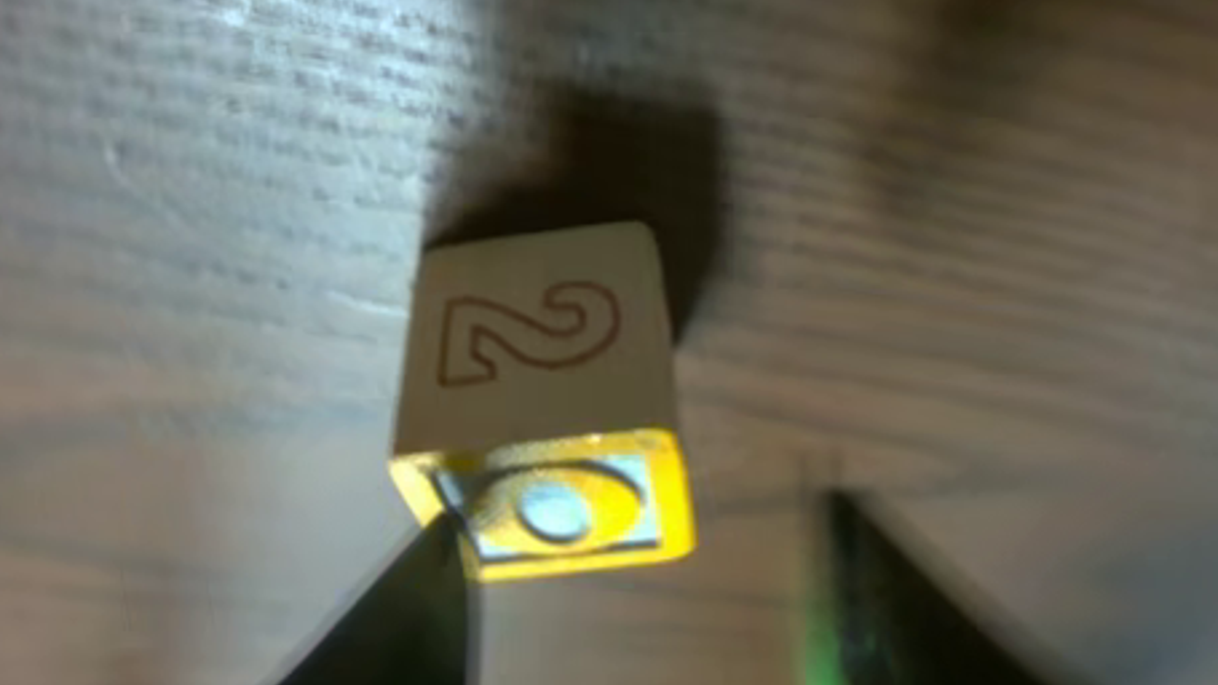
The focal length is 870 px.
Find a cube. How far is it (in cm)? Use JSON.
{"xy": [536, 448], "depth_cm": 8.6}
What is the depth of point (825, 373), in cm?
13.4
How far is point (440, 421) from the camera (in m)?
0.09
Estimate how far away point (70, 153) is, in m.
0.10
